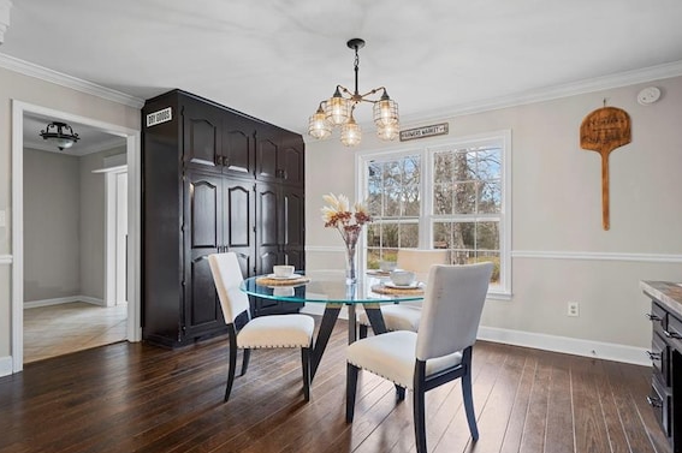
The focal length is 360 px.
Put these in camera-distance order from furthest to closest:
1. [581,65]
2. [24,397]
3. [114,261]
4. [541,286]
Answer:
1. [114,261]
2. [541,286]
3. [581,65]
4. [24,397]

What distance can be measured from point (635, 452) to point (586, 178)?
222 centimetres

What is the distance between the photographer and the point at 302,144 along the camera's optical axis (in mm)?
4957

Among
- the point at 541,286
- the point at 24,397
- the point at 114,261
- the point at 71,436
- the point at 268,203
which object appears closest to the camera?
the point at 71,436

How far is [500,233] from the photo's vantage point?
3.60 m

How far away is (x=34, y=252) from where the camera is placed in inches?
212

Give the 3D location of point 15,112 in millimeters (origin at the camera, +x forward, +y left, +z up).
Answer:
(2905, 2508, 877)

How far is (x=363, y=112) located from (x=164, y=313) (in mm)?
2887

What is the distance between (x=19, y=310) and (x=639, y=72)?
5273 mm

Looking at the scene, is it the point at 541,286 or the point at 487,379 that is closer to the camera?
the point at 487,379

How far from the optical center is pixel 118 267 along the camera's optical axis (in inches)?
217

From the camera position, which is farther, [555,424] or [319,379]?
[319,379]

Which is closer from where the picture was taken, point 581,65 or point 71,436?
point 71,436

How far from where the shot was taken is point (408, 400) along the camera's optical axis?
2320mm

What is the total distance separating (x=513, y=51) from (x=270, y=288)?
94.4 inches

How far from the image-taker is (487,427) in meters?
1.99

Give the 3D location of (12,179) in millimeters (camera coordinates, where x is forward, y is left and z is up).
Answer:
(2892, 2528, 358)

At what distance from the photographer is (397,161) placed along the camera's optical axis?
14.1 feet

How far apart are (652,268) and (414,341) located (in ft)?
7.59

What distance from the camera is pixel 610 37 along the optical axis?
245cm

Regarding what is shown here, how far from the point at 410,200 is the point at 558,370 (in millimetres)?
2199

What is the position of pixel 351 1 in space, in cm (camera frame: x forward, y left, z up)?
(210, -6, 127)

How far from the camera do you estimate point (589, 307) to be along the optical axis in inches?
123
